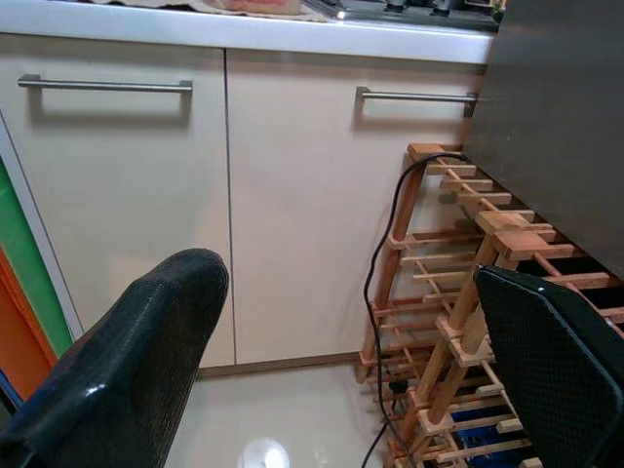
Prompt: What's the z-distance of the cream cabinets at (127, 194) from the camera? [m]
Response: About 0.612 meters.

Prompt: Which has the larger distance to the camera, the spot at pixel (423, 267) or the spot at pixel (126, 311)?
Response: The spot at pixel (423, 267) is the more distant one.

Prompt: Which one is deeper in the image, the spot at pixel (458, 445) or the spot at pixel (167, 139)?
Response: The spot at pixel (458, 445), it's more distant.

